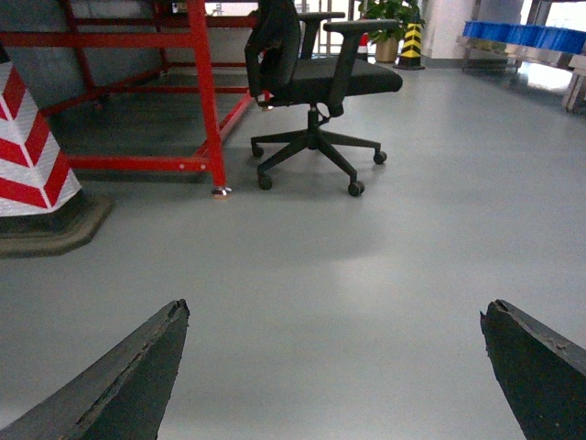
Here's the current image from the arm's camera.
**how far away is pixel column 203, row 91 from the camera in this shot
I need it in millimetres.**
roughly 1233 millimetres

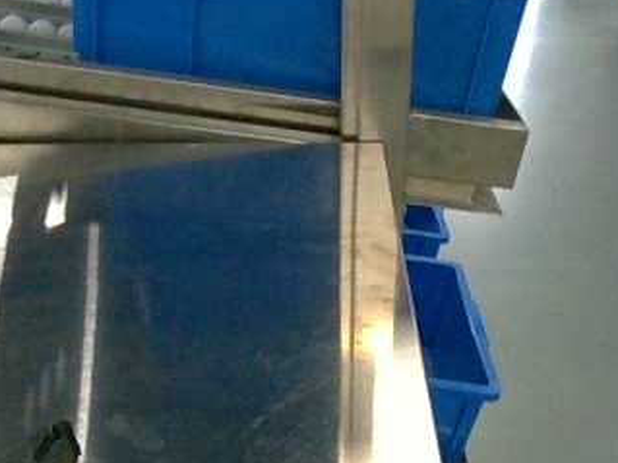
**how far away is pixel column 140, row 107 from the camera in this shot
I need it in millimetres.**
roughly 799 millimetres

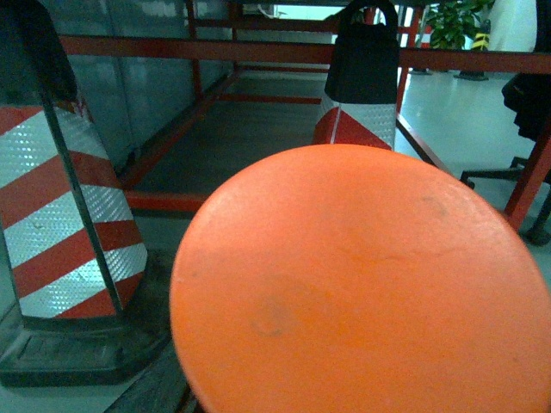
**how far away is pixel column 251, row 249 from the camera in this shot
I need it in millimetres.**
roughly 76 millimetres

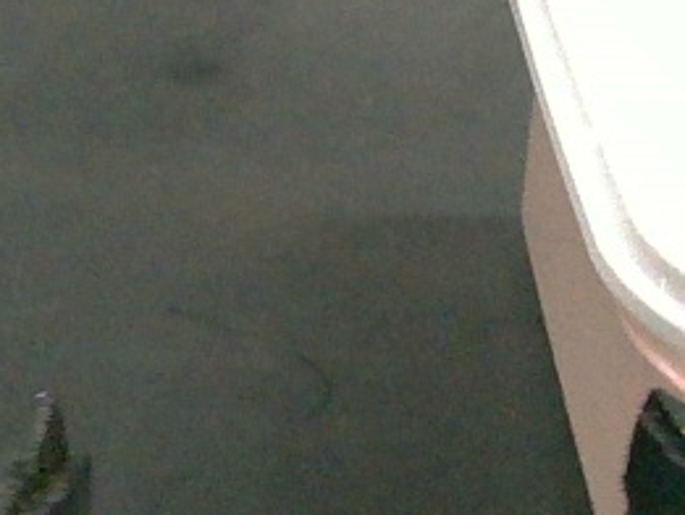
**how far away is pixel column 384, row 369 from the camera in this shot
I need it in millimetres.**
roughly 474 millimetres

